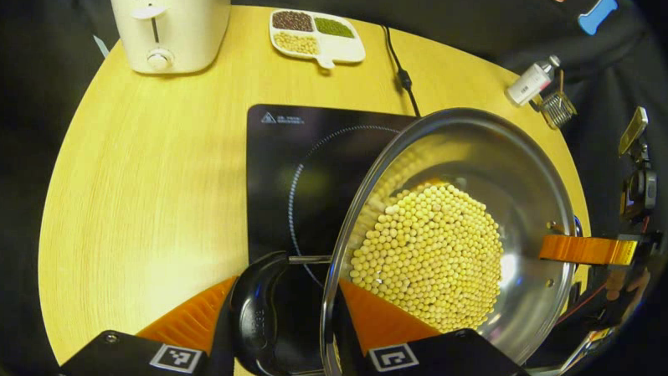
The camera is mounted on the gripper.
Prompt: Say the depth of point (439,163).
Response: About 21.4 centimeters.

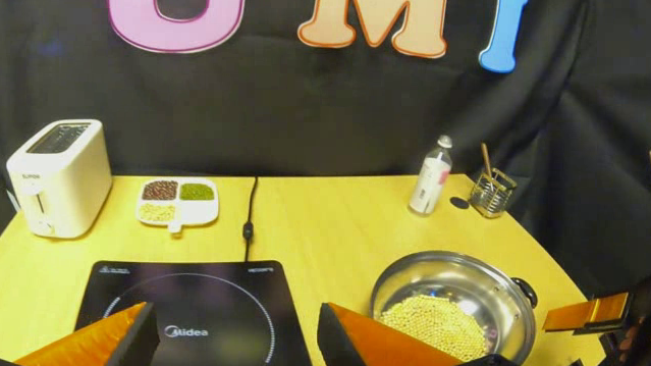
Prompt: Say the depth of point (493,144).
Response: About 82.9 centimeters.

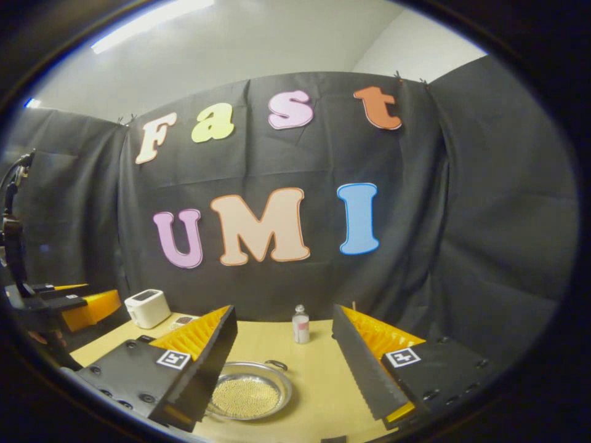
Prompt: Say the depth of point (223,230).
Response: About 74.5 centimeters.

